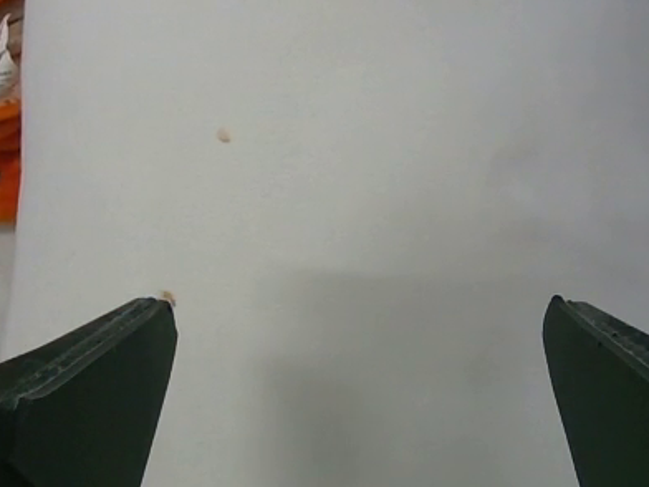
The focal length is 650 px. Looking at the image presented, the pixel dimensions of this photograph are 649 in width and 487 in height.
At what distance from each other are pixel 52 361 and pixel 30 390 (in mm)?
12

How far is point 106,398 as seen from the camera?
0.384 feet

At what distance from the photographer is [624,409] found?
0.106 metres

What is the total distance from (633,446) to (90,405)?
0.088m

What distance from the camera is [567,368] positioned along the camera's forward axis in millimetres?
135

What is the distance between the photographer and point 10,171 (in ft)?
1.634

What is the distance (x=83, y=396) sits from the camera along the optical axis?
4.23 inches

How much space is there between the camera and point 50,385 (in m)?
0.096

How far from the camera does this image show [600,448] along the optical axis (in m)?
0.117

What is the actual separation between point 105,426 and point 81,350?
0.051ft

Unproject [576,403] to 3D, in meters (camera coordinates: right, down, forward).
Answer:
(0.051, 0.032, 0.129)

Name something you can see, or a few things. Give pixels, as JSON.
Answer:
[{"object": "pillow", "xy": [363, 159]}]

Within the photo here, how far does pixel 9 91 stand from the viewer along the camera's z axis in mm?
454

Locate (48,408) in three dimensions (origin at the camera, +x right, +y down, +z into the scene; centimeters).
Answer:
(-3.9, 2.3, 9.6)
